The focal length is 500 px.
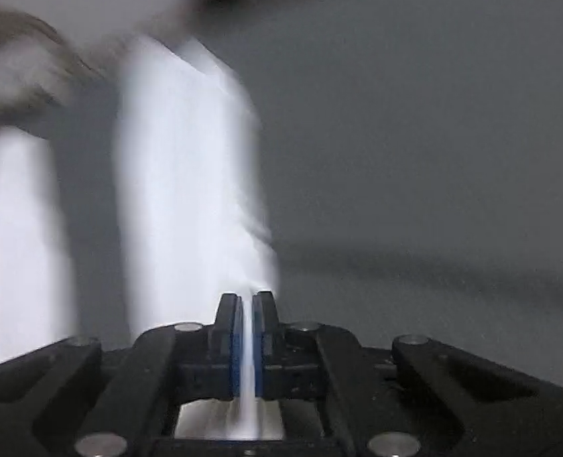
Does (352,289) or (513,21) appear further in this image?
(513,21)

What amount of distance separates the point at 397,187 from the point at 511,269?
57mm

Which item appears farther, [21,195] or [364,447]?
[21,195]

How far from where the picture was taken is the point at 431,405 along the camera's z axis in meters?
0.073

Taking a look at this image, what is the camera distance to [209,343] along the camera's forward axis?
99 millimetres

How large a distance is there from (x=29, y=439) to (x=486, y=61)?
0.809ft

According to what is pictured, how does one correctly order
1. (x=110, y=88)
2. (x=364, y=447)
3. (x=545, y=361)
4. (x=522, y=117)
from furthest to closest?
(x=110, y=88), (x=522, y=117), (x=545, y=361), (x=364, y=447)

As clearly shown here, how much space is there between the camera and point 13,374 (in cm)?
7.2

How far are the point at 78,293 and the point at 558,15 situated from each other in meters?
0.290

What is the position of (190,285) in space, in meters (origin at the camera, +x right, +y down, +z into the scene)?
(-0.034, 0.022, 0.189)

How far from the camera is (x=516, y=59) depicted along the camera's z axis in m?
0.226

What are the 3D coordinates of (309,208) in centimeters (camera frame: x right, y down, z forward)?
(1.1, -0.8, 20.2)

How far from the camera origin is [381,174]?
203 millimetres

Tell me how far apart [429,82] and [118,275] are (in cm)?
16.8

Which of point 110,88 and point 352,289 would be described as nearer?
point 352,289

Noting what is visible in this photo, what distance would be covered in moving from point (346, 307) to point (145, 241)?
9.2 centimetres

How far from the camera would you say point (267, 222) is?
8.00 inches

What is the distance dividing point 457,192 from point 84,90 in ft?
0.832

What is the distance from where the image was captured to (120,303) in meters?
0.192

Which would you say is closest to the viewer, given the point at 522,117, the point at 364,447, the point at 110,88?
the point at 364,447

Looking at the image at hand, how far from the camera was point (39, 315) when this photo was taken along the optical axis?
19.8 cm

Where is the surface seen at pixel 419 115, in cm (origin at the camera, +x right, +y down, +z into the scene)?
(6.3, -5.0, 21.8)

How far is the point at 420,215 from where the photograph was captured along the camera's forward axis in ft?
0.609
